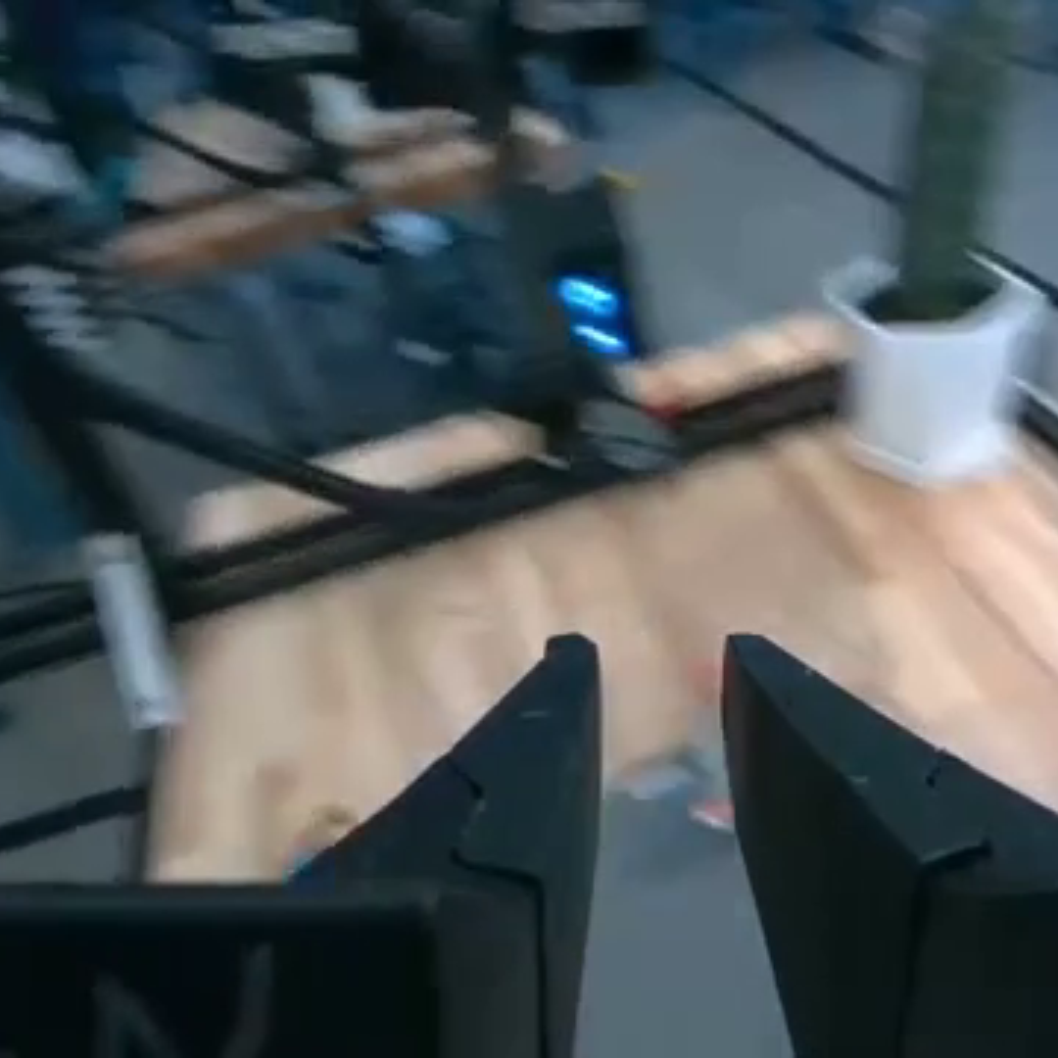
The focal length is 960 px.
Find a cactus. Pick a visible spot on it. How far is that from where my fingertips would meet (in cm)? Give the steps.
Where the fingertips would meet: at (682, 682), depth ≈ 10.9 cm
Cactus: at (950, 180), depth ≈ 63.7 cm
Ahead = object depth - fingertip depth = 63.7 - 10.9 = 52.8 cm
Right of the fingertips ≈ 23.1 cm
Down from the fingertips ≈ -24.5 cm
Distance = sqrt(ahead^2 + right^2 + down^2) = sqrt(52.8^2 + 23.1^2 + (-24.5)^2) = 62.6 cm
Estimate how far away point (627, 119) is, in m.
4.17
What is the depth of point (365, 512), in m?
0.80
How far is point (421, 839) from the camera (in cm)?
6.2
